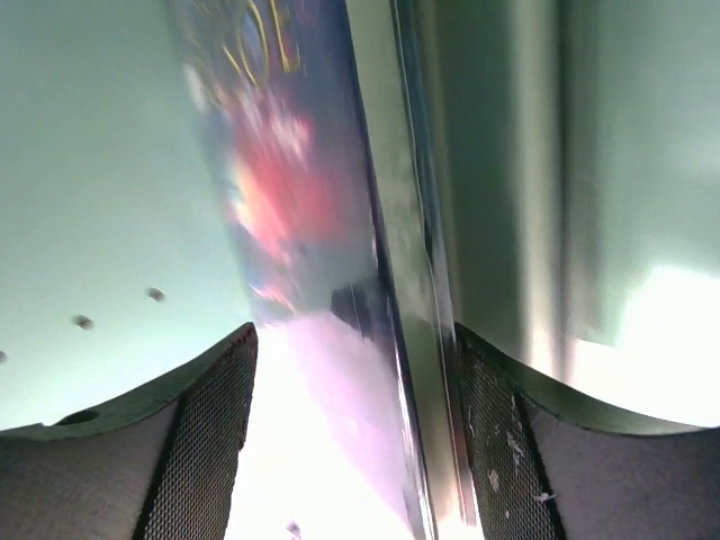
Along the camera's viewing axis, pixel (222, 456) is 10.8 centimetres out.
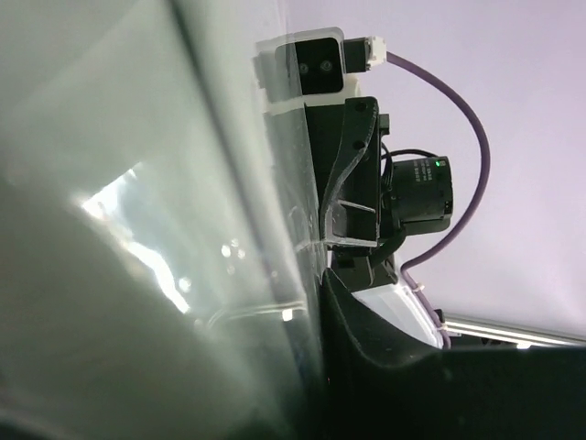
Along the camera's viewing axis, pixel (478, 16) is 56.0 centimetres out.
